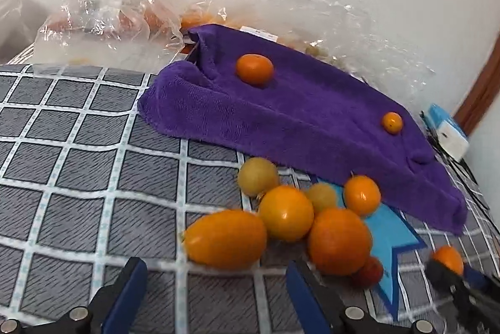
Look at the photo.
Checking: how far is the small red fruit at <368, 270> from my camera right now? 13.5 centimetres.
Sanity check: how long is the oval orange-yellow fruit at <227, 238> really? I'd put the oval orange-yellow fruit at <227, 238> at 4.2 centimetres.
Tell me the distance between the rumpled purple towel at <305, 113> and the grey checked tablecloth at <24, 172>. Looks like 25.8 centimetres.
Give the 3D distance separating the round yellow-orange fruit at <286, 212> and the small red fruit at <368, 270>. Roughly 6.7 centimetres in a straight line.
